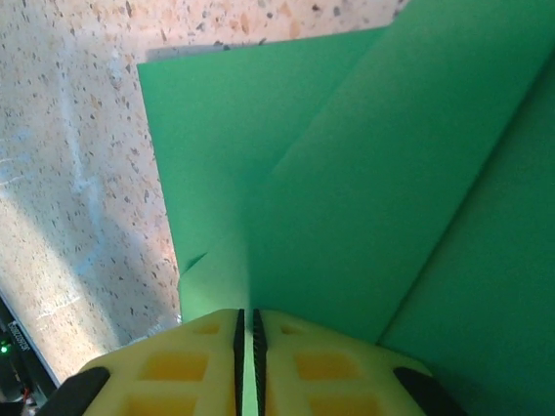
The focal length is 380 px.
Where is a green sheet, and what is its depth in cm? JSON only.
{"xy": [352, 211], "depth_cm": 6.5}
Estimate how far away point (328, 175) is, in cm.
6.6
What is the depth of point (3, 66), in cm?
17.9
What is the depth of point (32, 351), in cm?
36.9
